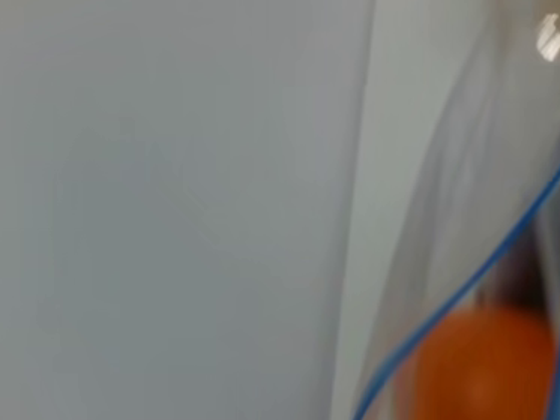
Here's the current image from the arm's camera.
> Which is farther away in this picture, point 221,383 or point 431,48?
Point 221,383.
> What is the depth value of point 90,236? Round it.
46 cm.
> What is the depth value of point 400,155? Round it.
44 cm.
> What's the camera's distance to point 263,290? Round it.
49 cm.
